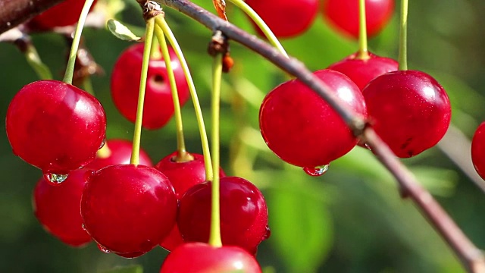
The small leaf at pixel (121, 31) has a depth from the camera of 10.4 in.
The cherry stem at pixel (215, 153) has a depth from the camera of 9.4 in.
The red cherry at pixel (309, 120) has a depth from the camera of 9.7 in.
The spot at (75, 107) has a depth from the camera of 10.0 in.
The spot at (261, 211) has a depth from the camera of 10.0 in.
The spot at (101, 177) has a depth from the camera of 9.9 in.
